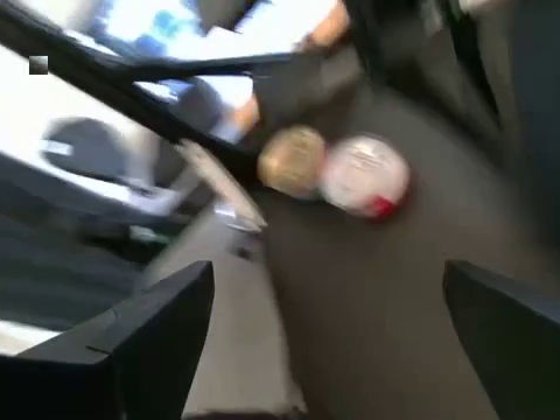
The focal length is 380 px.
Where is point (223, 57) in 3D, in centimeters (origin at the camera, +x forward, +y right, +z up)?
(47.0, -7.0, 18.9)

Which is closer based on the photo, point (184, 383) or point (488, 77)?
point (184, 383)

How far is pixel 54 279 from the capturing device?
1867 mm

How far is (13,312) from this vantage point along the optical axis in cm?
174.3

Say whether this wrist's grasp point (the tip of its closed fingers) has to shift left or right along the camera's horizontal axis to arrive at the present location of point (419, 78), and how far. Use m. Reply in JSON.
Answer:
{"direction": "right", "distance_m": 0.049}

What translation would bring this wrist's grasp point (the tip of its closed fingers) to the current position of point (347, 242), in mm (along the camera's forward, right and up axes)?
(308, 59, -17)

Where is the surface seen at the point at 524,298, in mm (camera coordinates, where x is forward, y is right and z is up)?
(75, 51, -18)

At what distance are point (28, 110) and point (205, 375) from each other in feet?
5.554

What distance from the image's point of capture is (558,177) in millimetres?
289

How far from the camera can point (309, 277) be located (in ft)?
1.430

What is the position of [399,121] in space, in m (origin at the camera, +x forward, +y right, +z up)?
(0.431, 0.139, 0.102)

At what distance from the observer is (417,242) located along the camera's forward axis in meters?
0.356

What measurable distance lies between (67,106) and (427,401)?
1.871m

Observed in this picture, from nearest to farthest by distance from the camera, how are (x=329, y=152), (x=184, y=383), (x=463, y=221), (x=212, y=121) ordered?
(x=184, y=383) < (x=463, y=221) < (x=329, y=152) < (x=212, y=121)

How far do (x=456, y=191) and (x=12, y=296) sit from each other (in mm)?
2011

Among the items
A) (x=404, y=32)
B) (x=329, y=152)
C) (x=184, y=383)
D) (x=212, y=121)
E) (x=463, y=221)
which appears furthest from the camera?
(x=212, y=121)

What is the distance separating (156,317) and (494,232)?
312 millimetres

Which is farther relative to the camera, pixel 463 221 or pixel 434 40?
pixel 463 221

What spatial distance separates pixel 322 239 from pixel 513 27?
0.300 meters

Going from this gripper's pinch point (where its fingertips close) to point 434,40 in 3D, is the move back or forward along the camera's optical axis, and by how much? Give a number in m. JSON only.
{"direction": "forward", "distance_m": 0.063}

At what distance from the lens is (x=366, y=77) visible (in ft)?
0.608

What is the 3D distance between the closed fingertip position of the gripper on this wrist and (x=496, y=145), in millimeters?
124

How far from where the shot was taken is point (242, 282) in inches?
20.41

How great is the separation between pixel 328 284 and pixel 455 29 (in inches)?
11.48

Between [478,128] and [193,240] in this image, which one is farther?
[193,240]

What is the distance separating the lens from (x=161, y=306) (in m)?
0.075

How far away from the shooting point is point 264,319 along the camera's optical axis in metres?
0.462
